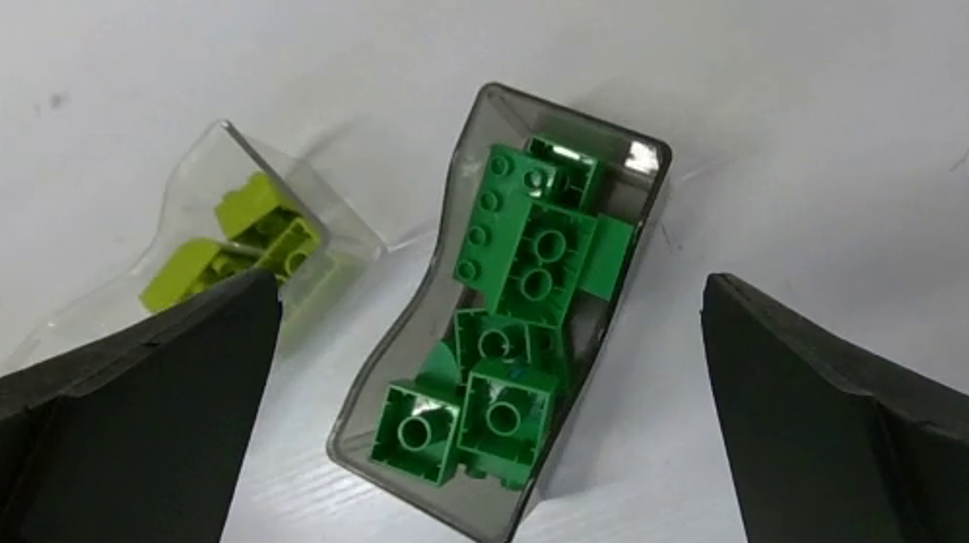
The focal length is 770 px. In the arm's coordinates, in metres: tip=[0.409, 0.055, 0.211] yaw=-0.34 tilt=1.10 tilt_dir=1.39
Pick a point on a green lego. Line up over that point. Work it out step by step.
Green lego: at (414, 441)
Going straight down, the gripper lands at: (637, 327)
Offset right in the picture ≈ -0.078 m
Offset up in the picture ≈ -0.046 m
Picture right, in the arm's axes = (cos(yaw), sin(yaw)) = (cos(-0.34), sin(-0.34)) = (0.943, -0.333)
Picture up, in the arm's axes = (-sin(yaw), cos(yaw)) = (0.333, 0.943)
Move = offset right × picture right + offset up × picture up = -0.078 × (0.943, -0.333) + (-0.046) × (0.333, 0.943) = (-0.089, -0.017) m
New position = tip + move = (0.409, 0.055) + (-0.089, -0.017) = (0.320, 0.038) m
Distance to move = √((-0.089)² + (-0.017)²) = 0.091 m
Already lined up (within 0.02 m)? 0.091 ≥ 0.02, so no
